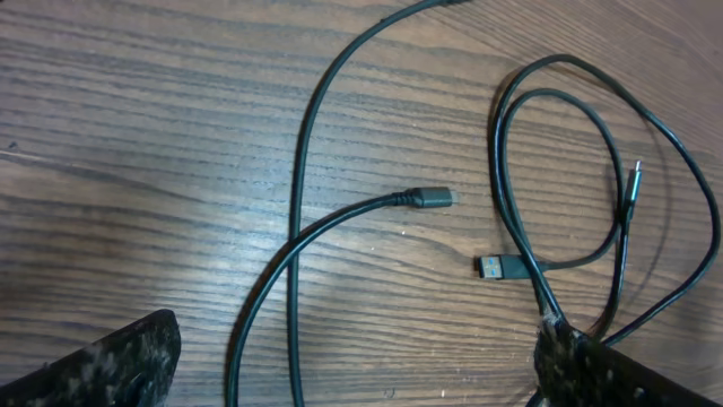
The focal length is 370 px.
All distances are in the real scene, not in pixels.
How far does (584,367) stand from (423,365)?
124 millimetres

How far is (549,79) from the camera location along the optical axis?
25.3cm

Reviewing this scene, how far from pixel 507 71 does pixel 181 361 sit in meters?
0.240

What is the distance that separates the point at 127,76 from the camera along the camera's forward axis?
0.142 meters

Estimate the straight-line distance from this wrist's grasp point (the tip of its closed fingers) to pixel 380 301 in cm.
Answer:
8.8

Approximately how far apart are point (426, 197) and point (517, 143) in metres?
0.087

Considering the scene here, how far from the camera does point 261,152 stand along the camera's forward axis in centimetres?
16.2

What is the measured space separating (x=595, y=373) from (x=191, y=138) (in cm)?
15.3

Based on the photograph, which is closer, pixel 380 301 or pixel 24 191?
pixel 24 191

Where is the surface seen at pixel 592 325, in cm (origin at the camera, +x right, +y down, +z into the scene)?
(15.9, 8.3, 25.1)

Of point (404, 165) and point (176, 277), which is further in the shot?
point (404, 165)

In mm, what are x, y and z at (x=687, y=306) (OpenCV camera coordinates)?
(274, 87, 307)

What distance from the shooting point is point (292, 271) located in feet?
0.530

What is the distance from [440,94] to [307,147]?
0.287 feet

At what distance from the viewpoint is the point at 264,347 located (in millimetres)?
155

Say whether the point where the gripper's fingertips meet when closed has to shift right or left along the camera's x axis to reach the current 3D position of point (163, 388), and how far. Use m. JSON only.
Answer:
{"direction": "left", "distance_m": 0.048}

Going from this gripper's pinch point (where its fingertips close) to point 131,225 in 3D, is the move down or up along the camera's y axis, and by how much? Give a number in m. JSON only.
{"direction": "up", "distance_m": 0.026}

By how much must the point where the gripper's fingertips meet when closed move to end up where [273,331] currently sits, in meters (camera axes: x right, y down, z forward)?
(-0.037, 0.021, 0.062)

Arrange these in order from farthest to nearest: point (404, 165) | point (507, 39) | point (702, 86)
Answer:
point (702, 86) > point (507, 39) > point (404, 165)

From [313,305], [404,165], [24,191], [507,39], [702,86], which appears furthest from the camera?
[702,86]

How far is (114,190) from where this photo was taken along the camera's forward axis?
0.448 feet

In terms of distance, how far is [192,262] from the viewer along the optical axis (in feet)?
0.479

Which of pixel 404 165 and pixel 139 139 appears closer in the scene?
pixel 139 139

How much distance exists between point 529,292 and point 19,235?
247 mm

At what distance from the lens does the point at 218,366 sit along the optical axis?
0.147 meters

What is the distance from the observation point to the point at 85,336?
12.9cm

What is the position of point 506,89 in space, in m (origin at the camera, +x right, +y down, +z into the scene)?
(0.090, -0.071, 0.229)
